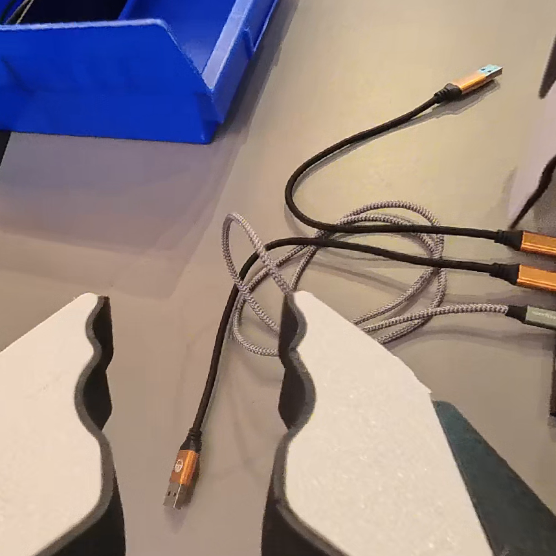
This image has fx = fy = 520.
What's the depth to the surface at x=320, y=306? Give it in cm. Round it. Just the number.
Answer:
12
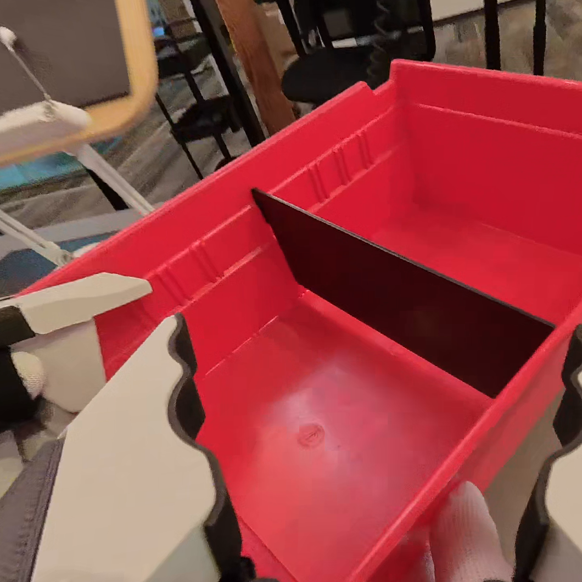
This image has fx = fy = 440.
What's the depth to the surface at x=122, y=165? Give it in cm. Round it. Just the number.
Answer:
380
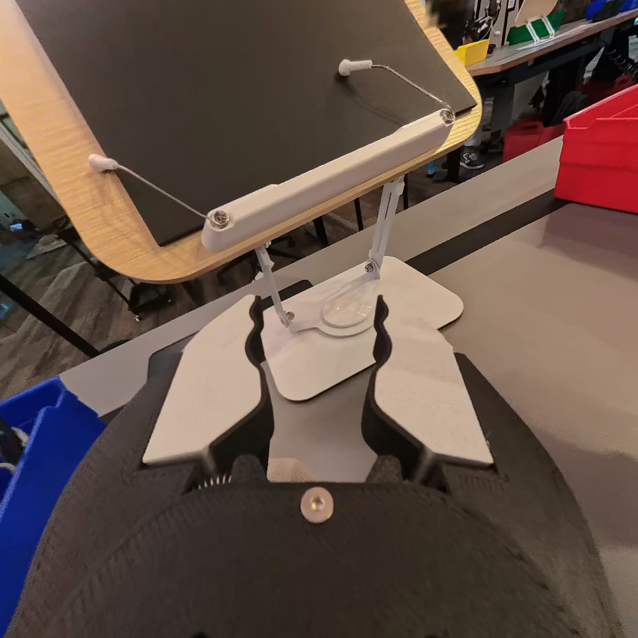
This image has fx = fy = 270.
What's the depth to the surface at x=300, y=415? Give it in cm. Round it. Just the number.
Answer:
25
